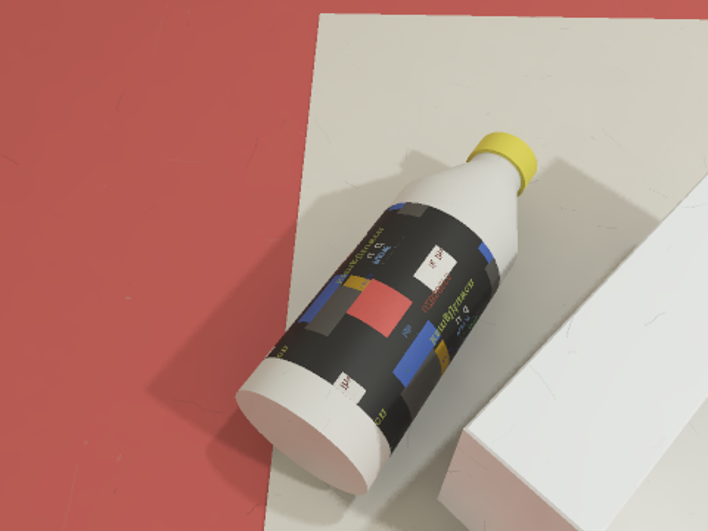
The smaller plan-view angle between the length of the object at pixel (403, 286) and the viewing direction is 33°.
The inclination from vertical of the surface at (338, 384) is 78°.
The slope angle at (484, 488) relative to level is 90°.
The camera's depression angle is 56°.
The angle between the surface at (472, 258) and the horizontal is 39°.
